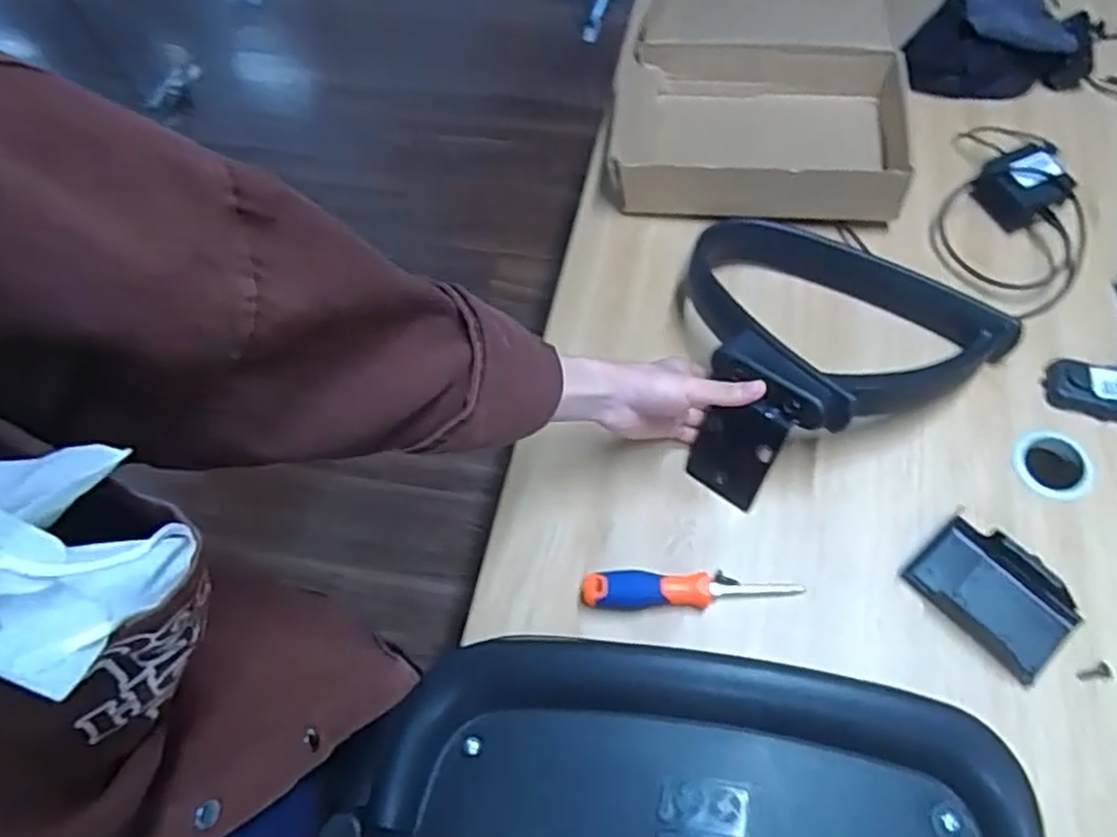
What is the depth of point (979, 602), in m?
0.585
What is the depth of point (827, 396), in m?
0.641
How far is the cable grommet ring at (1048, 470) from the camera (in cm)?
66.5
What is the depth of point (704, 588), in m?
0.590
